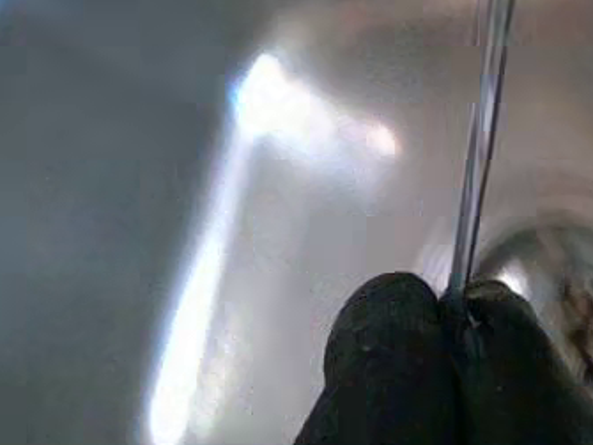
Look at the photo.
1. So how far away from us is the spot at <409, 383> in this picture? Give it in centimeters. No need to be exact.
Roughly 7 cm from the viewpoint.
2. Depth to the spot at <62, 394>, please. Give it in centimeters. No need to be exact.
Roughly 33 cm from the viewpoint.
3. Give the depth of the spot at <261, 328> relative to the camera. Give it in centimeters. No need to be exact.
Somewhere near 34 cm.
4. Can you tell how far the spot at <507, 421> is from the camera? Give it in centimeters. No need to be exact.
6 cm from the camera.
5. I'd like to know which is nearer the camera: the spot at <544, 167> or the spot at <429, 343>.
It looks like the spot at <429, 343> is nearer.
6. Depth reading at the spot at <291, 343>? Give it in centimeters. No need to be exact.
Its depth is about 33 cm.
